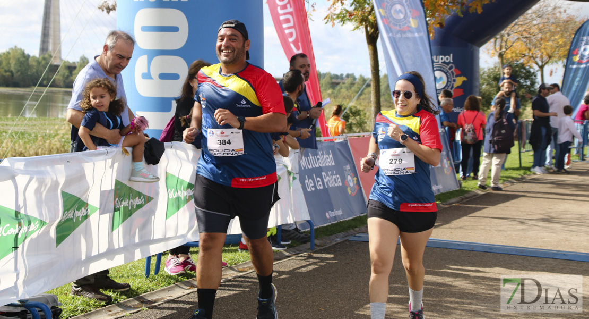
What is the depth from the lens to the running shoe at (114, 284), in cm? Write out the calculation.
Opposite edges: (94, 280), (130, 286)
True size across the line of sight ≈ 31.8 cm
Apparent size = sqrt((130 - 94)^2 + (286 - 280)^2) = 36 px
Focal length ≈ 500 px
Depth = focal length * true size / apparent size = 500 * 31.8 / 36 = 441.7 cm
